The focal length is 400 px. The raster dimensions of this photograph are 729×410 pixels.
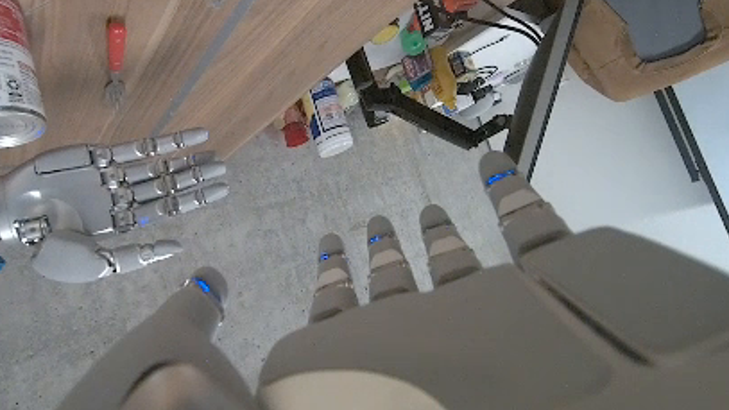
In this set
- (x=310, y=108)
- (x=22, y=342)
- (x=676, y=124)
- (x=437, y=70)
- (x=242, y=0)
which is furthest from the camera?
(x=676, y=124)

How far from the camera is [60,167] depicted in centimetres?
32.6

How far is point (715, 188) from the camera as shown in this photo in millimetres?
1703

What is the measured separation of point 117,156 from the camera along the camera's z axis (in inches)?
13.56

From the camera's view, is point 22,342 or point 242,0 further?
point 22,342

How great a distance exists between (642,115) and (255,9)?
1.916 m

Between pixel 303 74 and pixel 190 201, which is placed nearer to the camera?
pixel 190 201

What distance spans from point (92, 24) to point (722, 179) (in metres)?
2.036

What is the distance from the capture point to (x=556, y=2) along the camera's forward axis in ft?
4.650

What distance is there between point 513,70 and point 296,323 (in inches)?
57.67

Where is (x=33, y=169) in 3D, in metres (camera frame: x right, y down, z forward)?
(-0.305, -0.030, 0.319)

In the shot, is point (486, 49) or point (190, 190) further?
point (486, 49)

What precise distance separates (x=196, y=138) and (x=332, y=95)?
2.633 feet

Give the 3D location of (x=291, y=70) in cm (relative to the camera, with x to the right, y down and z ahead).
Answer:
(-12.2, -20.1, 62.7)

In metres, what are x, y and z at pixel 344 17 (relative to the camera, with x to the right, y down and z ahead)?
(-0.030, -0.236, 0.539)

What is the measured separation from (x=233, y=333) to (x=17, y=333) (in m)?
0.458

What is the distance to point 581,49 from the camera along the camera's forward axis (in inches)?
63.34

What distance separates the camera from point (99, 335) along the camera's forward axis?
29.53 inches

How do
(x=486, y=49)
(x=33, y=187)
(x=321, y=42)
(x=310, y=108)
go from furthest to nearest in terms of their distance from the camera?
(x=486, y=49) → (x=310, y=108) → (x=321, y=42) → (x=33, y=187)

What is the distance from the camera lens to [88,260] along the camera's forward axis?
314 millimetres

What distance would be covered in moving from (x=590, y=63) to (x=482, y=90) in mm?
484

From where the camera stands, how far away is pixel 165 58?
447 millimetres

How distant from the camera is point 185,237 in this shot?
0.945 m
